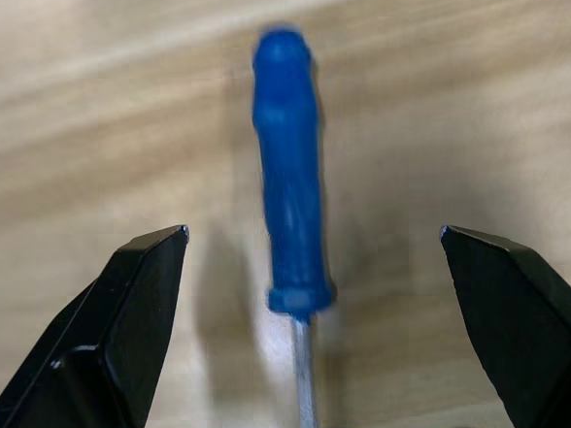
Which is further into the scene, the slim blue-handled screwdriver at [289, 219] or the point at [147, 175]?
A) the slim blue-handled screwdriver at [289, 219]
B) the point at [147, 175]
Answer: B
What depth does the camera see the point at [148, 371] at?
A) 75 millimetres
B) 47 millimetres
Answer: A
i need the depth for the point at [193, 89]
A) 79 millimetres
B) 137 millimetres
C) 46 millimetres
D) 235 millimetres
Answer: B
